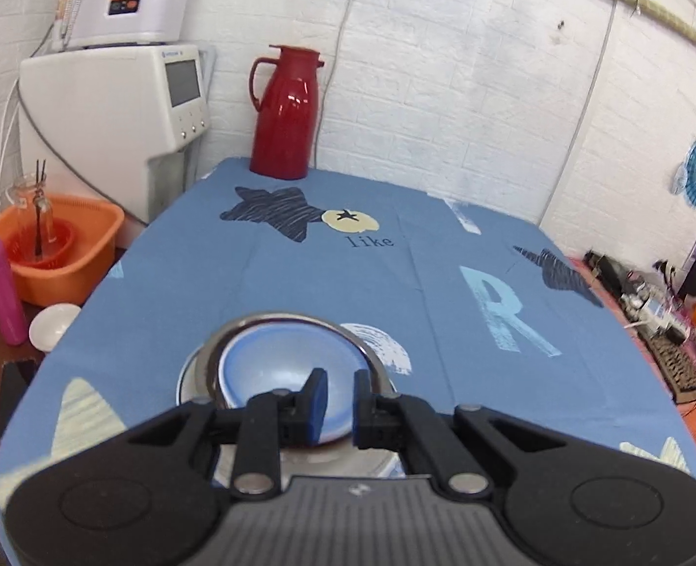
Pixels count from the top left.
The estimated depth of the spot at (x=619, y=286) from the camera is 88 centimetres.
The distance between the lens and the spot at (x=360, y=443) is 10 centimetres.
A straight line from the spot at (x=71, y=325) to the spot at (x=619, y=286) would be 125 centimetres long.
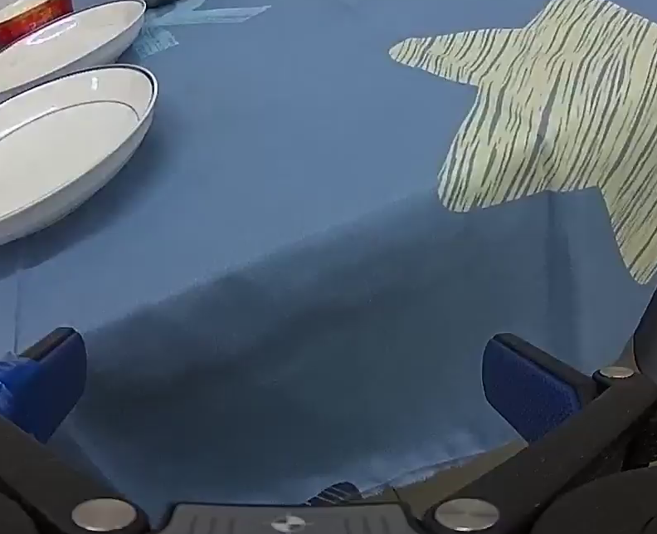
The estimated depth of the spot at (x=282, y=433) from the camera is 28 centimetres.
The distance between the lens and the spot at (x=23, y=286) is 26 centimetres.
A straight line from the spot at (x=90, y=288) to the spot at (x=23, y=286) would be 4 centimetres long.
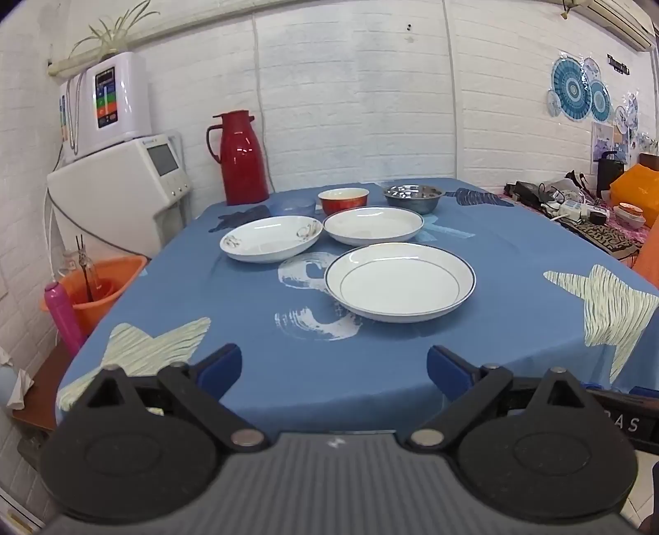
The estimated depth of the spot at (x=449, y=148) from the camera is 102 centimetres.
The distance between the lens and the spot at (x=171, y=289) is 43 centimetres.
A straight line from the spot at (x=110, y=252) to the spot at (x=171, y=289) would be 57 centimetres long.
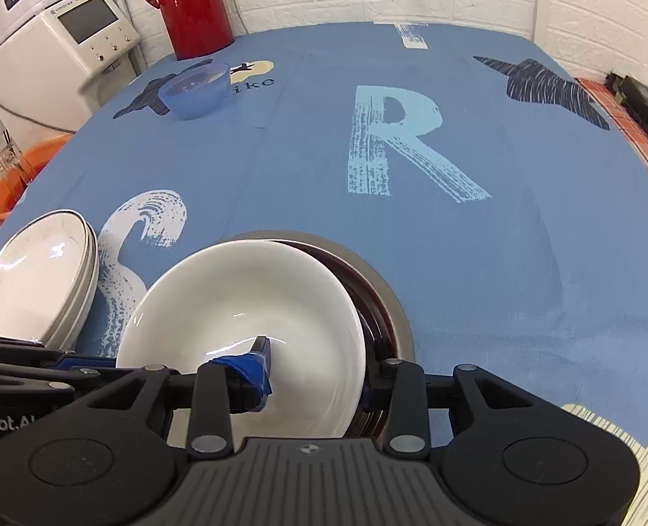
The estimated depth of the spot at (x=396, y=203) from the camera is 25 centimetres.
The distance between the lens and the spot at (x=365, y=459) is 5 centimetres.
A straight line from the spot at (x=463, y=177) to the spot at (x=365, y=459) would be 26 centimetres long.
